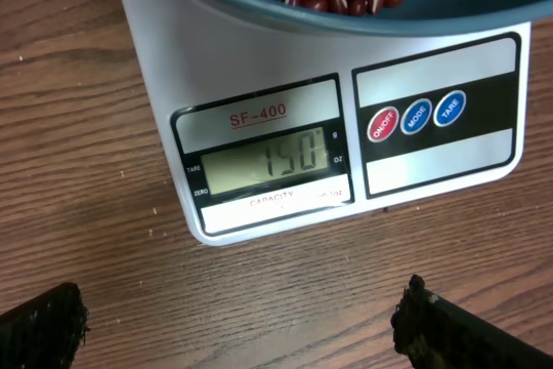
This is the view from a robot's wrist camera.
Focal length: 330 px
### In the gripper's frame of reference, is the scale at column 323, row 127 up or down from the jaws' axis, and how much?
3.4cm up.

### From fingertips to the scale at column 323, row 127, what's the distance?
7.8cm.

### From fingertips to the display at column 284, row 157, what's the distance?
6.6cm.

